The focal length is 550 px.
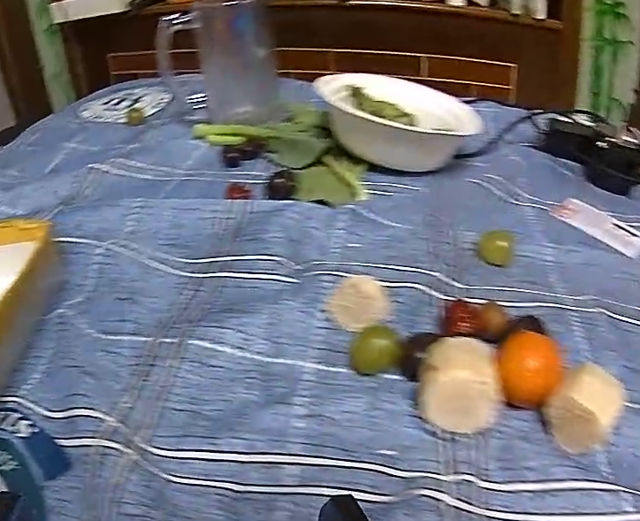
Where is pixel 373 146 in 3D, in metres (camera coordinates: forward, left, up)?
(0.454, -0.048, 0.096)

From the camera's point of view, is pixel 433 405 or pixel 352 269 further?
pixel 352 269

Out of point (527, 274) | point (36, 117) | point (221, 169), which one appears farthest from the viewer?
point (36, 117)

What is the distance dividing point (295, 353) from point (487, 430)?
0.346 feet

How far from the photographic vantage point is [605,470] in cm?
21.8

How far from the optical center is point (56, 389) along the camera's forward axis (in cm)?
24.8

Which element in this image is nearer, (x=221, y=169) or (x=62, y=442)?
(x=62, y=442)

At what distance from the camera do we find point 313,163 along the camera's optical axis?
0.48 m

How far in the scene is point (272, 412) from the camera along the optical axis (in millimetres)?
243

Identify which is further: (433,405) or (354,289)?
(354,289)

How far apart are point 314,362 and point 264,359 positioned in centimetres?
2.5

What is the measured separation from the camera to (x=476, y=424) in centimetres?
23.2

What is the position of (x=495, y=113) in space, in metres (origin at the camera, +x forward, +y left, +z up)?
(0.634, -0.223, 0.183)

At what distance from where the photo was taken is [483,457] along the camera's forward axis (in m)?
0.23

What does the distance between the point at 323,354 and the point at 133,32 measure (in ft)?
3.91

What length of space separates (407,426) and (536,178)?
342 mm

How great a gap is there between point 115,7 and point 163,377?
3.807 feet

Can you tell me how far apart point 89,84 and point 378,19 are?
784 millimetres

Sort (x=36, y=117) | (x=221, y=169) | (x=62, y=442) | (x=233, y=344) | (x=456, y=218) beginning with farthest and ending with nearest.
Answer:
1. (x=36, y=117)
2. (x=221, y=169)
3. (x=456, y=218)
4. (x=233, y=344)
5. (x=62, y=442)

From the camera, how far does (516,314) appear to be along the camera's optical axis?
315mm

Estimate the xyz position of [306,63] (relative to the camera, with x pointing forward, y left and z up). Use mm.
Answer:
(1149, 10, 434)

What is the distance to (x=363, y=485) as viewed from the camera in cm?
21.2

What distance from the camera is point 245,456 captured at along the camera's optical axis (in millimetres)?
221
